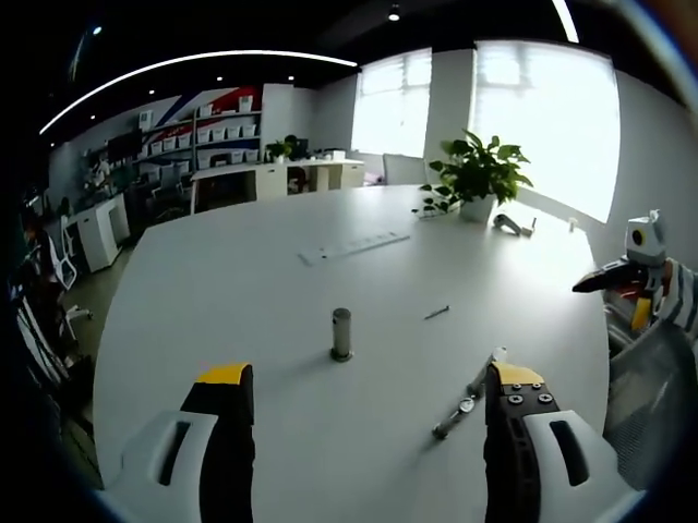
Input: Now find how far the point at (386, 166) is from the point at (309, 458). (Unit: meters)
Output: 1.706 meters
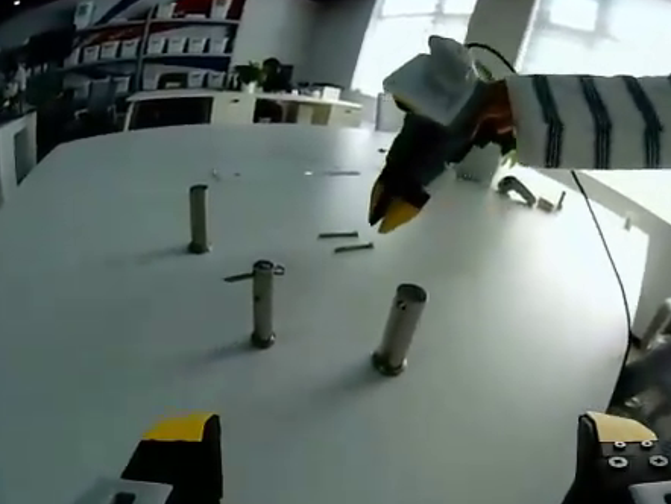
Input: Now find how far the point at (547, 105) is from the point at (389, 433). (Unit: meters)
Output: 0.308 meters
